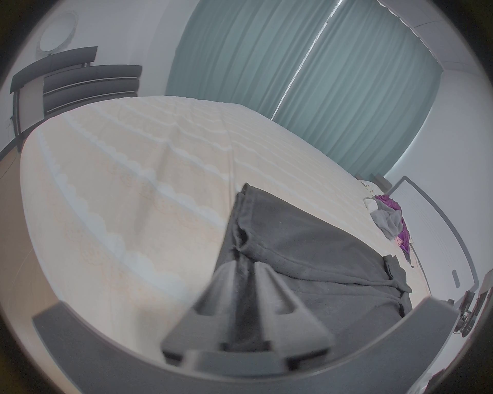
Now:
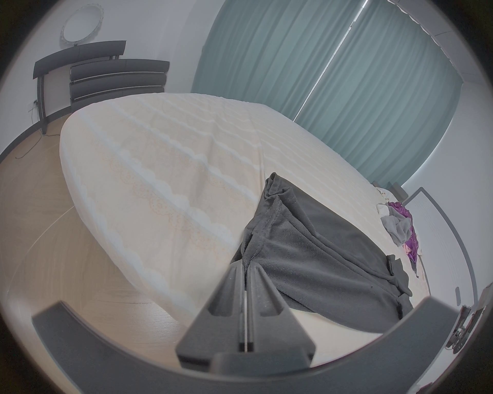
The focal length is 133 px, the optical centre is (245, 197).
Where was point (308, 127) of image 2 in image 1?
[287, 125]
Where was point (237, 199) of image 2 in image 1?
[195, 229]
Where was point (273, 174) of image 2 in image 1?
[246, 185]
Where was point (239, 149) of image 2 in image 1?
[204, 155]
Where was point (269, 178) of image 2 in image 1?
[241, 192]
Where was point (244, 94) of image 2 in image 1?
[219, 95]
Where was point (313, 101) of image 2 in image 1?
[290, 99]
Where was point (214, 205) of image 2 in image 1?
[161, 244]
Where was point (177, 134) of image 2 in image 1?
[126, 145]
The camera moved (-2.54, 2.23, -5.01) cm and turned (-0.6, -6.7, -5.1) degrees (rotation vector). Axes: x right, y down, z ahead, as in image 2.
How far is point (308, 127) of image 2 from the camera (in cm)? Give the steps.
Match in image 1: (287, 125)
Lens distortion: too large to triangulate
Depth by eye ≈ 136.3 cm
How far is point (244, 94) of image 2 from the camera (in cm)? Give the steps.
Match in image 1: (219, 95)
Lens distortion: too large to triangulate
Depth by eye ≈ 145.6 cm
